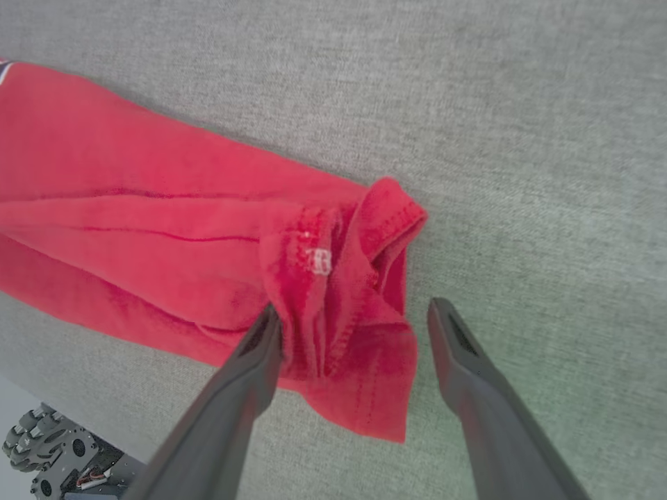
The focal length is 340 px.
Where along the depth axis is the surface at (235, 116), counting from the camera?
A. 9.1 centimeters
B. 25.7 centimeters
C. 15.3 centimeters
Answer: C
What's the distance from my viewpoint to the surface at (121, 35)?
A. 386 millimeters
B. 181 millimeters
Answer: B
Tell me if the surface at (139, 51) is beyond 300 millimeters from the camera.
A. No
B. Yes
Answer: A
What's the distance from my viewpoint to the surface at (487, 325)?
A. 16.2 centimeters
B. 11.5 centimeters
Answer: B
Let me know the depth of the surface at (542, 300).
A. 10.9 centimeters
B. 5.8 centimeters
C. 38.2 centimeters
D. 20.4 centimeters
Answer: A
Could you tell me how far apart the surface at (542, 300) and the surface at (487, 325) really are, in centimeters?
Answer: 2.0 centimeters
